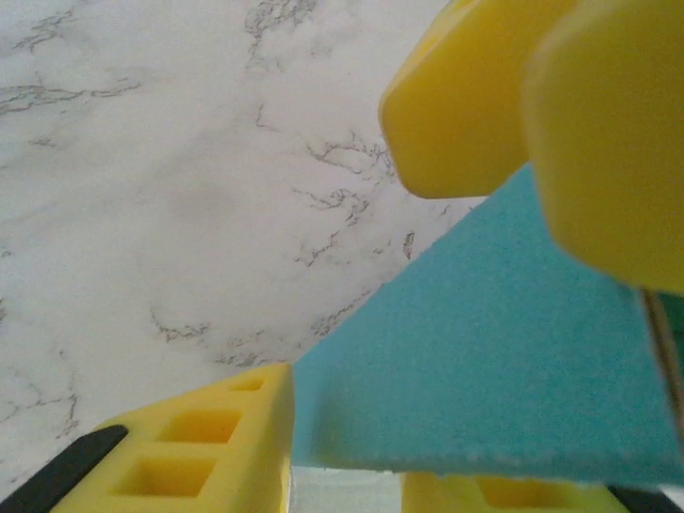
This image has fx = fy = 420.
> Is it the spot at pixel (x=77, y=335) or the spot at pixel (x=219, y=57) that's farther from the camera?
the spot at pixel (x=219, y=57)
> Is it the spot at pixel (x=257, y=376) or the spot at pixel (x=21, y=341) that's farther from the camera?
the spot at pixel (x=21, y=341)
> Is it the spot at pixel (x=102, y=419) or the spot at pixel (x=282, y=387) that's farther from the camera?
the spot at pixel (x=102, y=419)
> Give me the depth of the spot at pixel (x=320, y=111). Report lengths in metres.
0.207 m
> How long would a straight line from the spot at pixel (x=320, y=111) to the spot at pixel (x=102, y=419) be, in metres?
0.158 m
